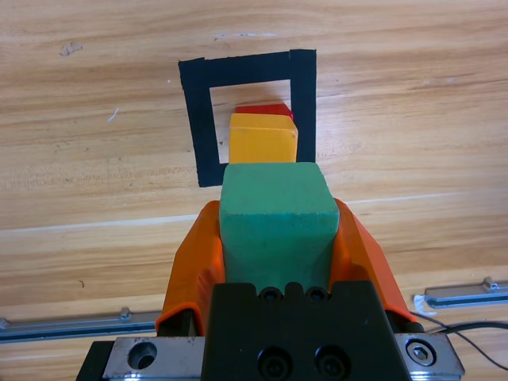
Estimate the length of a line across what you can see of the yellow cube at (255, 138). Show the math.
Real span: about 3.8 cm
Edge pixels: (229, 138), (297, 138)
Apparent span = 297 - 229 = 68 px
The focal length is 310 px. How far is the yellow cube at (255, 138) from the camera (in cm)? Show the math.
Depth = focal length * real span / apparent span = 310 * 3.8 / 68 = 17.3 cm
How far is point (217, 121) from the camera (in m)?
0.25
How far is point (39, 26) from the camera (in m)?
0.22
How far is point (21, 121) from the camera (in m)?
0.25
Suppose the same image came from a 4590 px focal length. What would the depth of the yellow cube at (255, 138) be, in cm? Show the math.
Depth = focal length * real span / apparent span = 4590 * 3.8 / 68 = 256.5 cm
